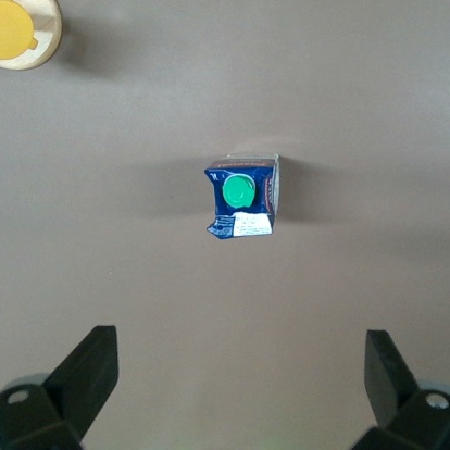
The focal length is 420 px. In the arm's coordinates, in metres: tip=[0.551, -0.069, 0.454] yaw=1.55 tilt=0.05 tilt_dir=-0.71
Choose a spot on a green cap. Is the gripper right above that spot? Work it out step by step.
Green cap: at (239, 186)
Spot straight below the gripper: (267, 222)
Offset right in the picture ~ -0.027 m
Offset up in the picture ~ 0.037 m
Picture right, in the arm's axes = (cos(yaw), sin(yaw)) = (cos(1.55), sin(1.55)) = (0.021, 1.000)
Picture up, in the arm's axes = (-sin(yaw), cos(yaw)) = (-1.000, 0.021)
Move = offset right * picture right + offset up * picture up = -0.027 * (0.021, 1.000) + 0.037 * (-1.000, 0.021) = (-0.038, -0.026) m
New position = tip + move = (0.551, -0.069) + (-0.038, -0.026) = (0.513, -0.095) m
Length of the move = sqrt((-0.038)**2 + (-0.026)**2) = 0.046 m
Lined up (within 0.02 m)? 0.046 >= 0.02, so no
